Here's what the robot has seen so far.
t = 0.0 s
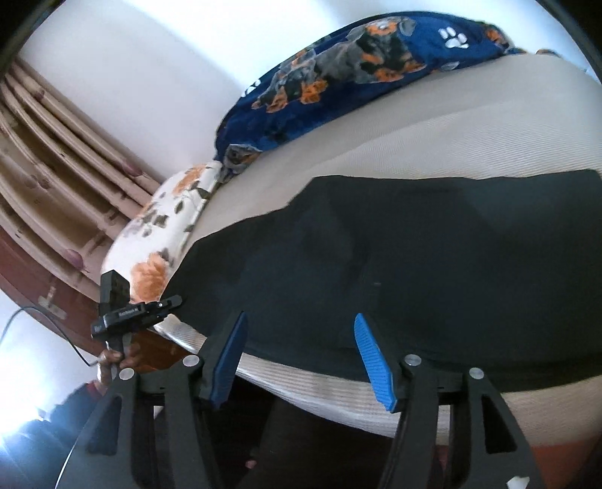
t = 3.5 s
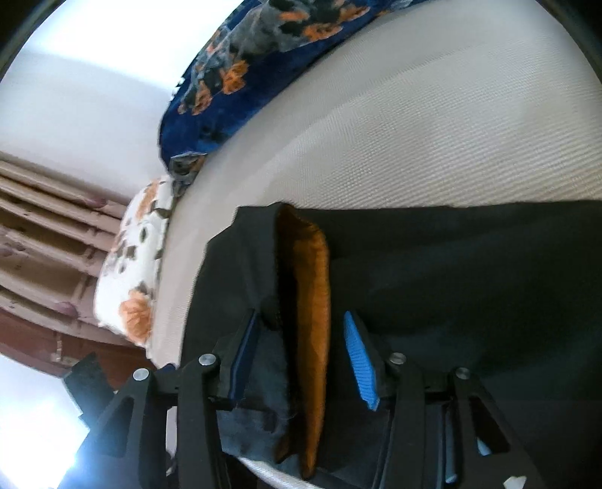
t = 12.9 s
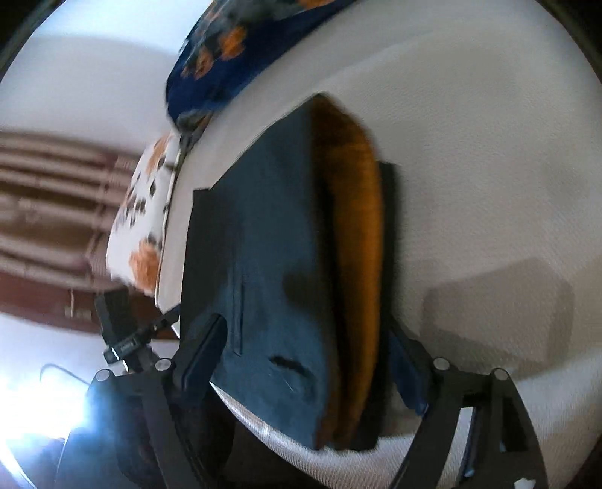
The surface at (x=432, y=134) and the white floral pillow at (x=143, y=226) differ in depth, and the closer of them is the surface at (x=432, y=134).
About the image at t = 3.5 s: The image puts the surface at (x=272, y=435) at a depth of 10.0 cm.
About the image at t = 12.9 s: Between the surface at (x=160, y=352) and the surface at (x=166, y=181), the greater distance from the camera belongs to the surface at (x=160, y=352).
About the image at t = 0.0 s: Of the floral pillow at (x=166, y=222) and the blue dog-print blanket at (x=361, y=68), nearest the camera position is the blue dog-print blanket.
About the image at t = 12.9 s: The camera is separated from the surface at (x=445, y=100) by 9.4 cm.
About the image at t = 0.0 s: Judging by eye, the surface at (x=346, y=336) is 17.6 cm from the camera.
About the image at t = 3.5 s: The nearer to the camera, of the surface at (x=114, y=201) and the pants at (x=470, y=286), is the pants at (x=470, y=286).
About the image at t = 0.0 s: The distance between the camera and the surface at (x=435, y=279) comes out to 15.3 cm.
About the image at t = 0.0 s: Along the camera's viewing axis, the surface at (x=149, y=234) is 69.3 cm out.
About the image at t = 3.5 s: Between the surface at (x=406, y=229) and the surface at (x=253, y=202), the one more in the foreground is the surface at (x=406, y=229).
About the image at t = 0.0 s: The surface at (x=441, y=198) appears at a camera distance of 18.3 cm.
